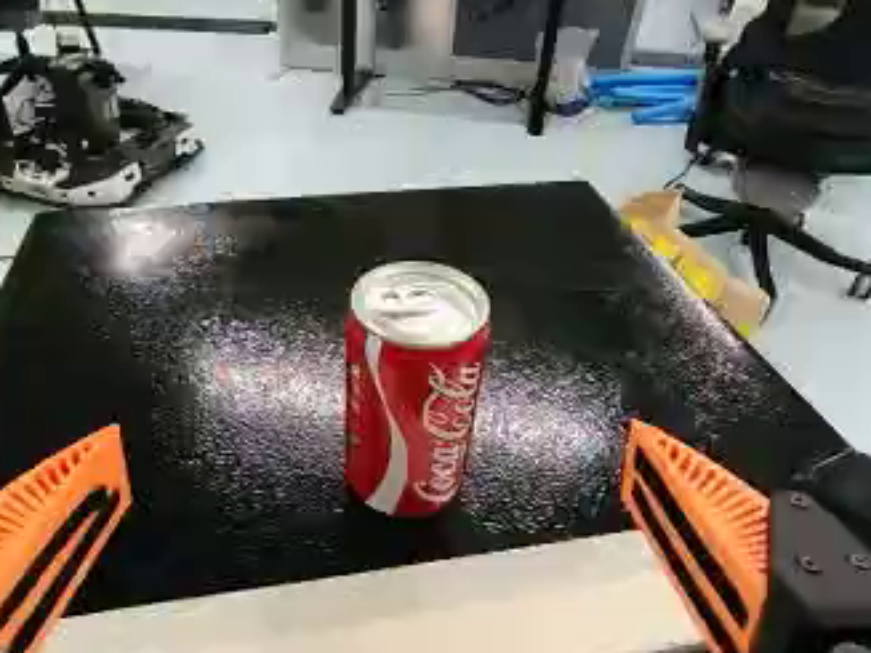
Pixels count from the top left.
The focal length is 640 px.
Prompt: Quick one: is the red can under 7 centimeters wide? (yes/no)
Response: Yes

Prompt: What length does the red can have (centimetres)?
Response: Approximately 11.1 centimeters

